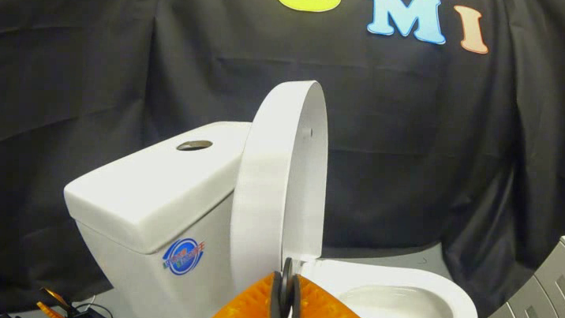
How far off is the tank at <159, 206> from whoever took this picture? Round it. roughly 19 centimeters
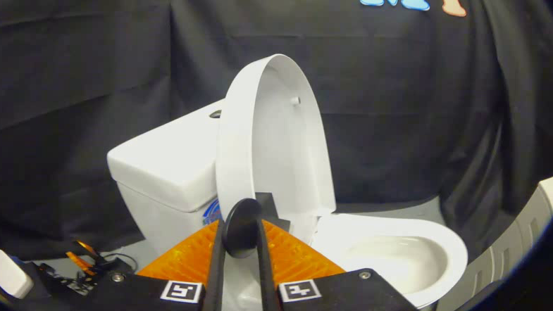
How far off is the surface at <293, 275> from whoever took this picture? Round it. roughly 9 centimeters
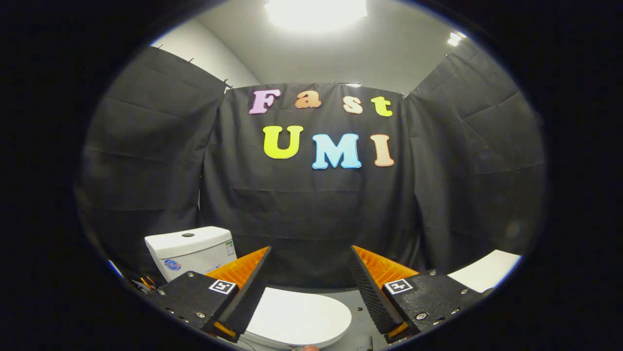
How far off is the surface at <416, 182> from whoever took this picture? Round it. roughly 97 centimeters
